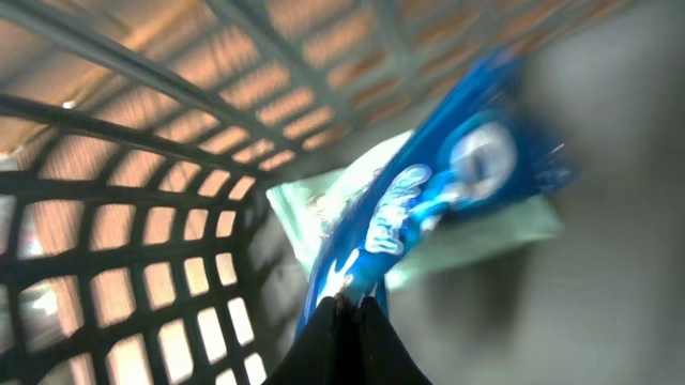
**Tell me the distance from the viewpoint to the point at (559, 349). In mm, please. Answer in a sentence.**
I'd say 179 millimetres.

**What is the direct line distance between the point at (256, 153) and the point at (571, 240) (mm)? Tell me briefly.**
Straight line: 173 millimetres.

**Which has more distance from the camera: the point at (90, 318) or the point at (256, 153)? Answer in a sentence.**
The point at (256, 153) is farther.

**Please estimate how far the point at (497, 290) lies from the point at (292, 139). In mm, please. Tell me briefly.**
Approximately 139 millimetres.

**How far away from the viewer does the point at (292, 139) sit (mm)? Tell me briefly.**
Approximately 189 millimetres.

